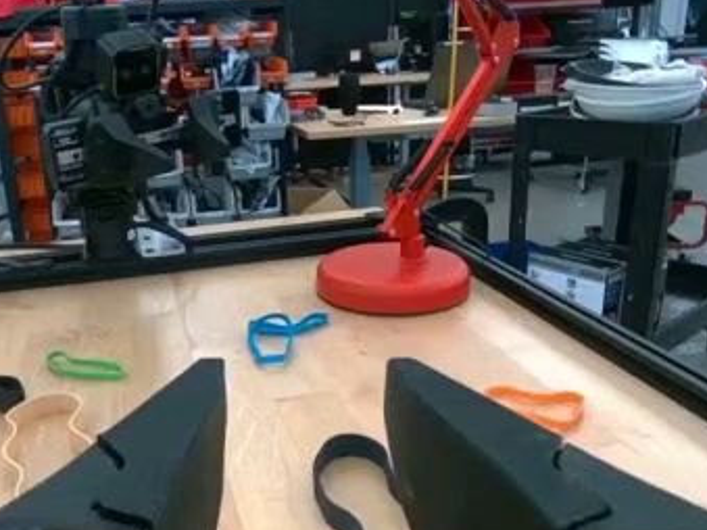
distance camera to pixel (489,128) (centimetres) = 246.5
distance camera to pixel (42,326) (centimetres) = 58.9
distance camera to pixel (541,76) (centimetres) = 309.5
